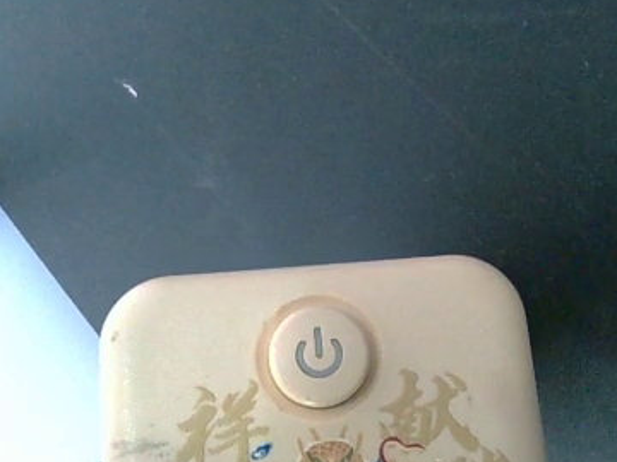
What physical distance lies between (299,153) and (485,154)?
0.050 metres

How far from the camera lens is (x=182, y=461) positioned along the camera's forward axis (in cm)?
8.3

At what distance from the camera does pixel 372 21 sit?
0.383 ft

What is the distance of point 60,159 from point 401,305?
22.1 centimetres

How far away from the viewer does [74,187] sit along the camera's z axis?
27.7 centimetres

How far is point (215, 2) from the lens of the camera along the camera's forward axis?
0.149m

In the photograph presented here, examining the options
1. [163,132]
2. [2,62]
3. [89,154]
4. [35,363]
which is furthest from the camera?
[35,363]

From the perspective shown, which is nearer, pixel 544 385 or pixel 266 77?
pixel 544 385

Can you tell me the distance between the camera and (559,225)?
0.105m

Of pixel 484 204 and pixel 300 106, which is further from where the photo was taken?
pixel 300 106

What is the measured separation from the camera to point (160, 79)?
0.601 feet

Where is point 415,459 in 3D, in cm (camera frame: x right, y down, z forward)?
(1.3, 2.9, 8.2)

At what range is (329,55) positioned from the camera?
12.9cm

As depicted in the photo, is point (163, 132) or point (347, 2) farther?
point (163, 132)

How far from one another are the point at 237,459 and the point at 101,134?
17.1 centimetres

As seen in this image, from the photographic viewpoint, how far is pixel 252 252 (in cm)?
18.7

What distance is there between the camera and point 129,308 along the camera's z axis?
91 millimetres

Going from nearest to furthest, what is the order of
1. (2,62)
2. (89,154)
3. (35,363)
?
(89,154) → (2,62) → (35,363)

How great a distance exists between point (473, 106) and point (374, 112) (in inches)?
0.90

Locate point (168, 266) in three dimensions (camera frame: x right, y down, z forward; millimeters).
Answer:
(-49, 13, 238)

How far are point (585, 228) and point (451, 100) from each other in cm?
3.0

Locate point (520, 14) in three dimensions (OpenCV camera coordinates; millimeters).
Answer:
(30, -30, 95)
